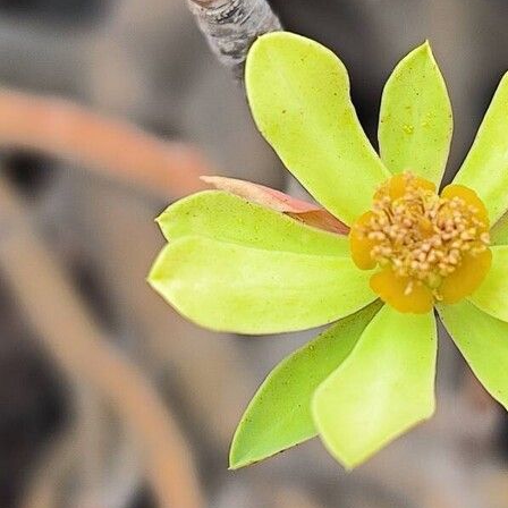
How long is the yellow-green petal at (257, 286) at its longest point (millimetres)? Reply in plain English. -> In the real world, the longest dimension of the yellow-green petal at (257, 286) is about 13 mm.
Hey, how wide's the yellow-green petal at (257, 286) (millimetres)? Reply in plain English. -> The real-world width of the yellow-green petal at (257, 286) is close to 5 mm.
